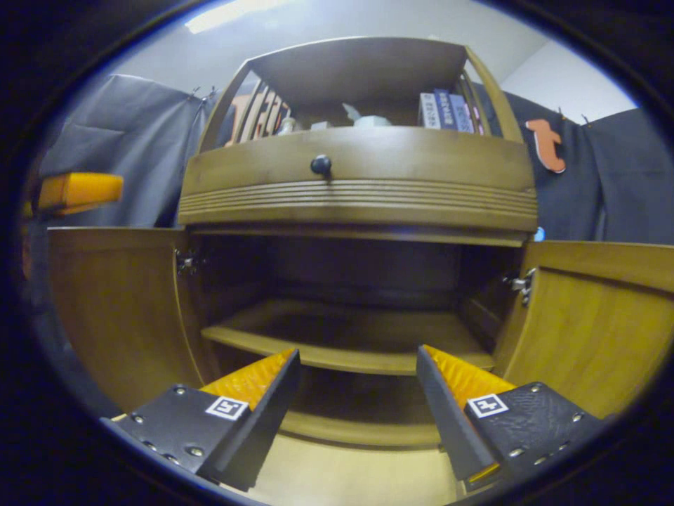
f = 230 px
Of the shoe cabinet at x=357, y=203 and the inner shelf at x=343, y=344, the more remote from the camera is the inner shelf.
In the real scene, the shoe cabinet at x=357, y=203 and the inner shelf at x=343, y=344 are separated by twenty-four centimetres, point to point.
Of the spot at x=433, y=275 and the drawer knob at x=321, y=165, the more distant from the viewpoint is the spot at x=433, y=275.
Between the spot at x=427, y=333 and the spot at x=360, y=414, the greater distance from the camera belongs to the spot at x=360, y=414.
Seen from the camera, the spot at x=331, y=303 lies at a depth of fifty-two centimetres.
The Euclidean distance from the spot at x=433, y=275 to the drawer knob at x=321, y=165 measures forty centimetres.
